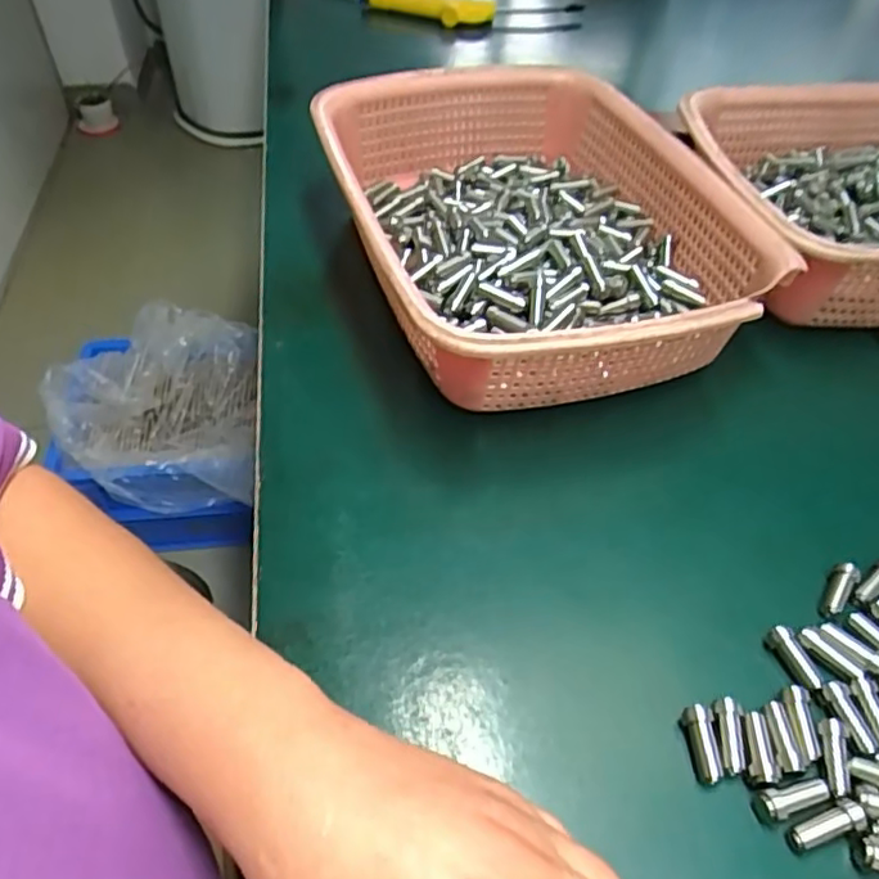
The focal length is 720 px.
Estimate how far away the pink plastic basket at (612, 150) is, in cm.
43.9
